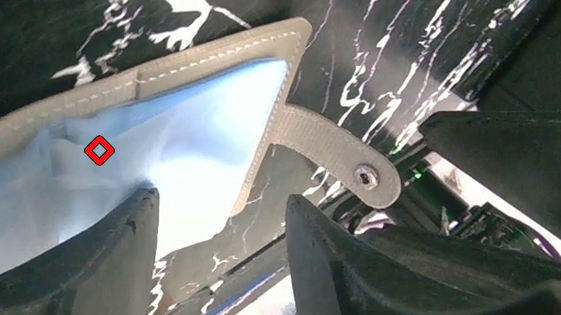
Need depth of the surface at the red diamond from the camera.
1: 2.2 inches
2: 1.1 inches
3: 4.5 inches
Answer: 3
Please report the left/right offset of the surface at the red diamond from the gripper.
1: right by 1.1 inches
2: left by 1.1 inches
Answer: 2
